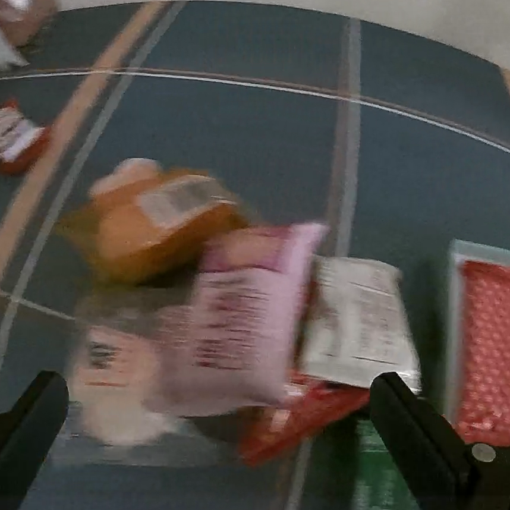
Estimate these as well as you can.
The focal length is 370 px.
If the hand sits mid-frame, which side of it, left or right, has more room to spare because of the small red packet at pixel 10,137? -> right
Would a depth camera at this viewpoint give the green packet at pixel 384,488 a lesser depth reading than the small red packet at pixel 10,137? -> yes
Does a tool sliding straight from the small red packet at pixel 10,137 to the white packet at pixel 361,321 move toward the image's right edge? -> yes
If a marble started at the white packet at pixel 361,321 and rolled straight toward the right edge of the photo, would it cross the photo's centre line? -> no
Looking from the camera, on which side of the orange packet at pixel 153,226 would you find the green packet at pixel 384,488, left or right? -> right
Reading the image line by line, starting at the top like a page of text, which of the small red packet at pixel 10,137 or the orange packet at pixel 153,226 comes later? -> the orange packet
